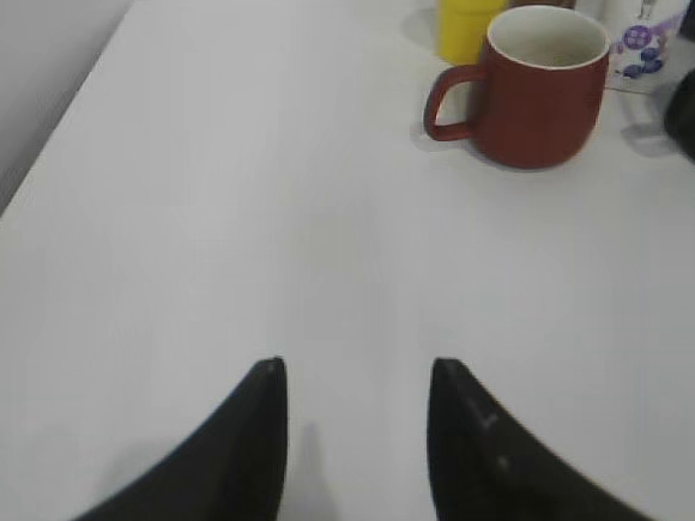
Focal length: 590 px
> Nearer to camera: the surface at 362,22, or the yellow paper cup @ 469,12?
the yellow paper cup @ 469,12
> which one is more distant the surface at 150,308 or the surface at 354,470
the surface at 150,308
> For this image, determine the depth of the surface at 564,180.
409 mm
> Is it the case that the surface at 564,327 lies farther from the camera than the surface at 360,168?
no
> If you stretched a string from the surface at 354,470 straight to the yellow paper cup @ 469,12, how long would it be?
358 mm
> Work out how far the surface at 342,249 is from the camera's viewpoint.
374 mm
